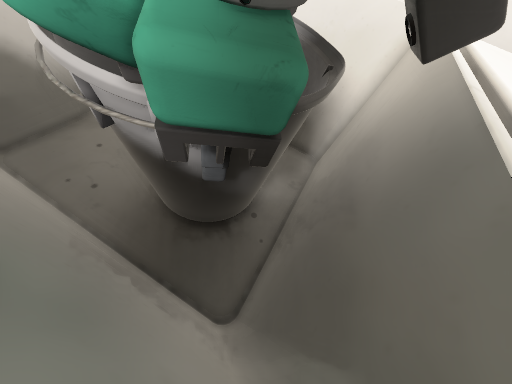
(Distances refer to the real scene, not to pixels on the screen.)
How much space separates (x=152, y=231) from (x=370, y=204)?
32.6 cm

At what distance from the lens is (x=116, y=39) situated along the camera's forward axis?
6.6 cm

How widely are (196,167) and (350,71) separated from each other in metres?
0.364

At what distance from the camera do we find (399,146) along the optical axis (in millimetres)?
133

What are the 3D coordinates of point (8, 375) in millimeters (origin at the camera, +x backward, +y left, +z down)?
(-22, 29, 22)

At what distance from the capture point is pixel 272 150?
80 millimetres

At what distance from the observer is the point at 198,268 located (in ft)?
1.005

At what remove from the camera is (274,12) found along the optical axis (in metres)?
0.060

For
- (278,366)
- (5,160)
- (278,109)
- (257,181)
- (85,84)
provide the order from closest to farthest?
(278,109), (278,366), (85,84), (257,181), (5,160)

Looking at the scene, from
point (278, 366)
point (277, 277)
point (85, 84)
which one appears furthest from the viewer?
point (277, 277)

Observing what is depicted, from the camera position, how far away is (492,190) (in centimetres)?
5.9

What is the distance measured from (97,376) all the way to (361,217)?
13.2 cm

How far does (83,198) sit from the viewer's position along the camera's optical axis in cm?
32.8

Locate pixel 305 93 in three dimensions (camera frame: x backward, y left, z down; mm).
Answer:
(-260, -68, -135)

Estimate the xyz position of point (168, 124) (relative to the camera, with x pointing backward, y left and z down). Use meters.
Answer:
(-0.066, 0.031, -0.024)

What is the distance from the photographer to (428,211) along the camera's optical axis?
77mm

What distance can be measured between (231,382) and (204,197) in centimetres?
20.1

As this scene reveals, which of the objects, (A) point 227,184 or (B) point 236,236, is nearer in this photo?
(A) point 227,184

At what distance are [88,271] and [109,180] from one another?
13.35 inches

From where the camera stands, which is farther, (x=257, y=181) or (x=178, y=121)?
(x=257, y=181)

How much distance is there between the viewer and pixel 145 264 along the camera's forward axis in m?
0.293

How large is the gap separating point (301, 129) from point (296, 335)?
0.459 meters

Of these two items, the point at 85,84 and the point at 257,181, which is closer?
the point at 85,84
